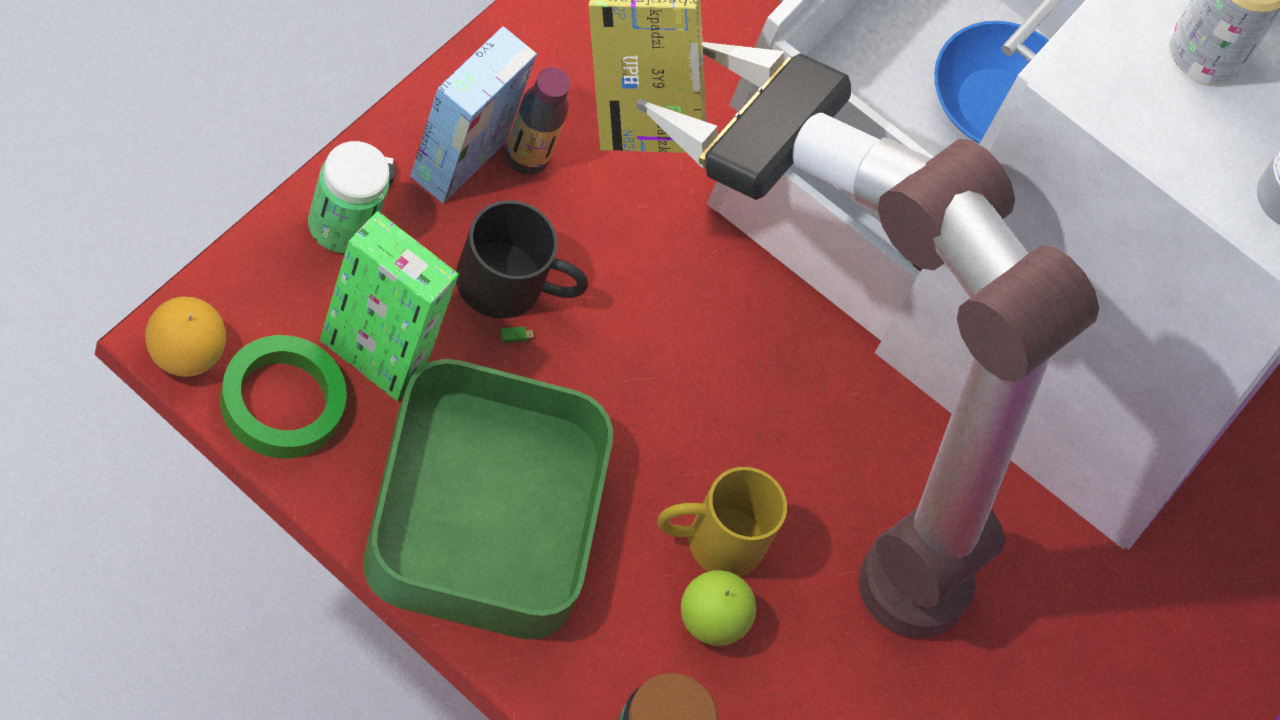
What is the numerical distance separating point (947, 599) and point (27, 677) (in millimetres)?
1110

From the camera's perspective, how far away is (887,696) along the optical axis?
3472 millimetres

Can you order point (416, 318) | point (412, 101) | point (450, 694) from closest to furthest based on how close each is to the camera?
point (416, 318)
point (412, 101)
point (450, 694)

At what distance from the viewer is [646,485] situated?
11.534 ft

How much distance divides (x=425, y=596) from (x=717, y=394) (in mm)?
353

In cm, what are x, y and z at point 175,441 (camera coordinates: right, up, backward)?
(-49.5, -8.7, -428.3)

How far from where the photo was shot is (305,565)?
167.29 inches

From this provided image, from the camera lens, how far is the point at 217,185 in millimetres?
4431

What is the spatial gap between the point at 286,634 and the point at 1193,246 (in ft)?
4.408

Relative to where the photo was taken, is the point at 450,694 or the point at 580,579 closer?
the point at 580,579

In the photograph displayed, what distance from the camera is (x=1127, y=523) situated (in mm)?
3550

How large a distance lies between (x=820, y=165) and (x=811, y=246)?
0.327m

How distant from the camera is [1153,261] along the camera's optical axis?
325.7 centimetres

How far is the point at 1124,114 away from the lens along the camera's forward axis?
320.9 centimetres

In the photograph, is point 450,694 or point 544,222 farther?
point 450,694

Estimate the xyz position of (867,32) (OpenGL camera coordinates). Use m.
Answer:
(0.202, 0.291, -3.573)

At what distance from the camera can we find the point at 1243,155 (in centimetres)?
321.4
